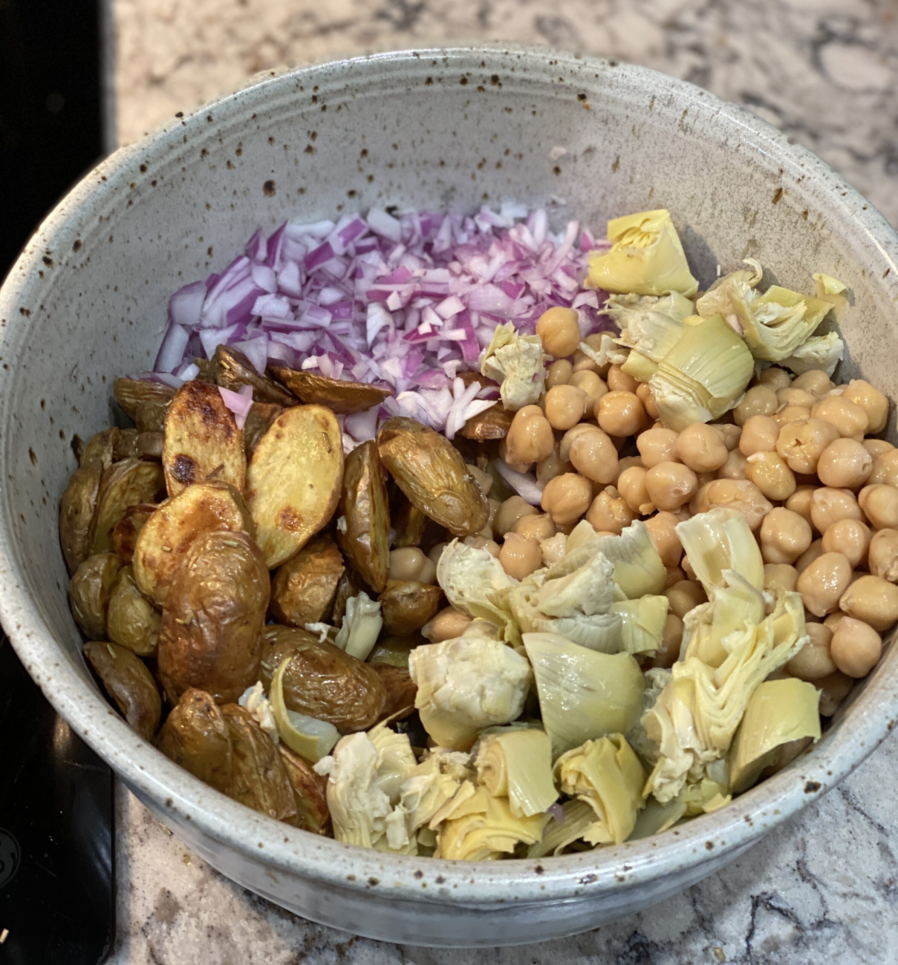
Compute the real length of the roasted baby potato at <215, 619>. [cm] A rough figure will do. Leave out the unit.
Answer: 4
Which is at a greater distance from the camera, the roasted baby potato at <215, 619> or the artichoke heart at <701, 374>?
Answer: artichoke heart
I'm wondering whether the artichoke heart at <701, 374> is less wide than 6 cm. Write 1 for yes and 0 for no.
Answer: 1
